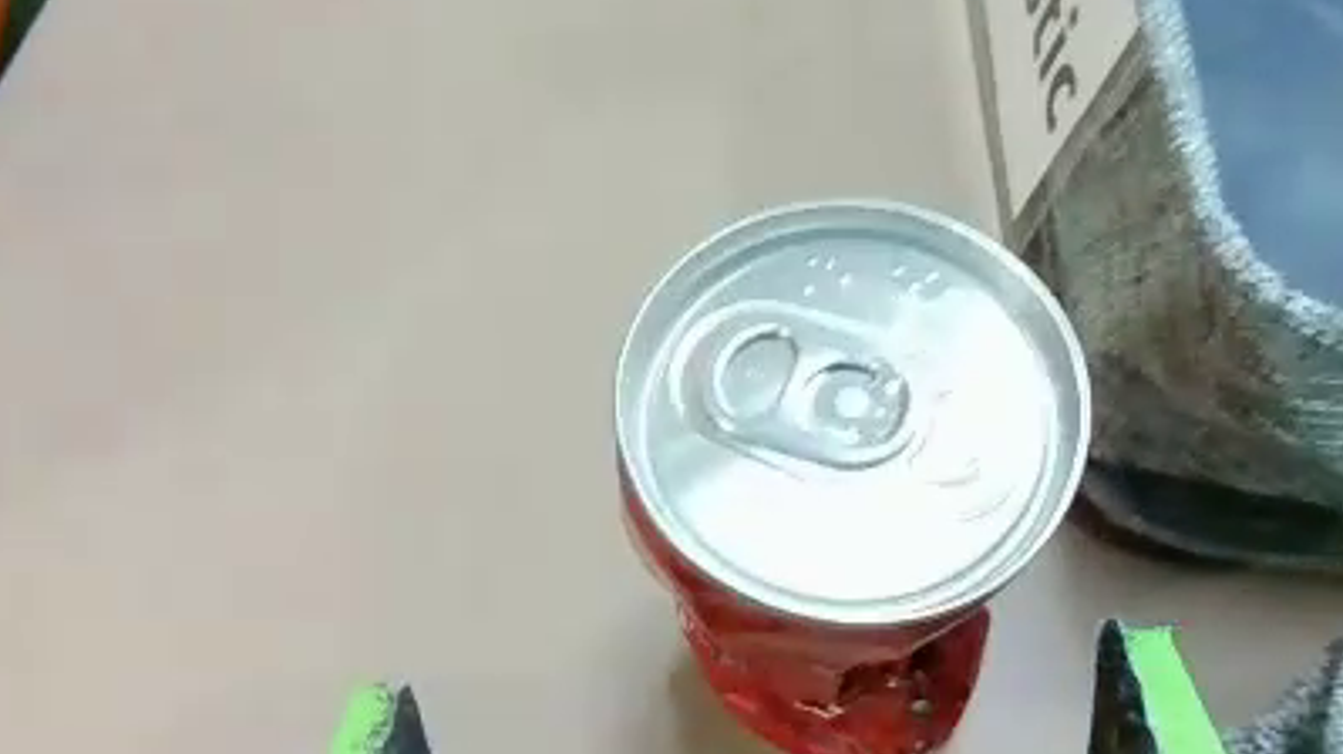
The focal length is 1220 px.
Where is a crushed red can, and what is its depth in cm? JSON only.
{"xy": [849, 392], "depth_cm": 13.3}
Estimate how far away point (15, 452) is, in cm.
26.6
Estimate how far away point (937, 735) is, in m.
0.22
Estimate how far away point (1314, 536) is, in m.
0.23
